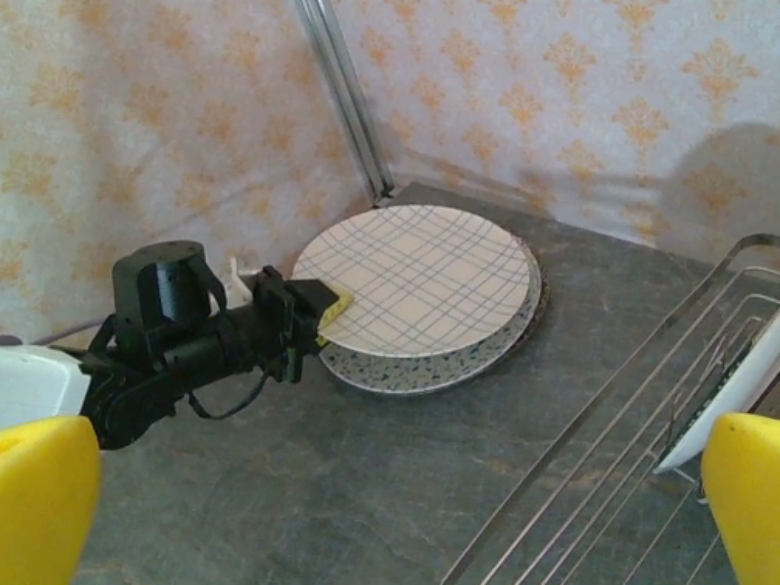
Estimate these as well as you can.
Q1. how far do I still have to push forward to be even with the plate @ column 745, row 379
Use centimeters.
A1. I'd say 20.6 cm.

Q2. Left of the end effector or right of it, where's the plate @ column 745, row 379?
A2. For the plate @ column 745, row 379, it's right.

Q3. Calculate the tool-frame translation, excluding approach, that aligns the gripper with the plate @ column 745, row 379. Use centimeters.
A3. Move the gripper 20.2 cm right and 16.8 cm down.

